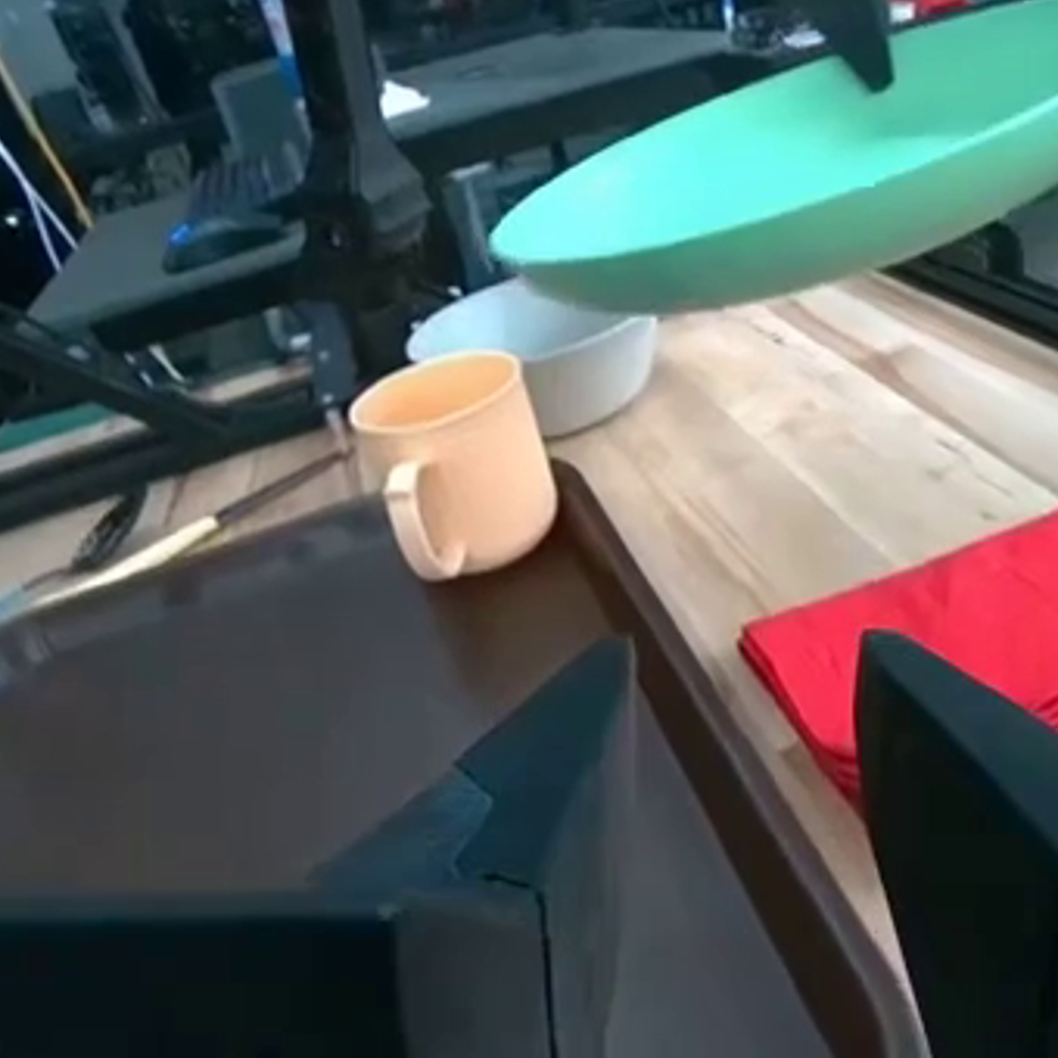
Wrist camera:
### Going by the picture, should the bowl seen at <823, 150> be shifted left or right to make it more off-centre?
right

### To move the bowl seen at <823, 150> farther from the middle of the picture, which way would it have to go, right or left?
right

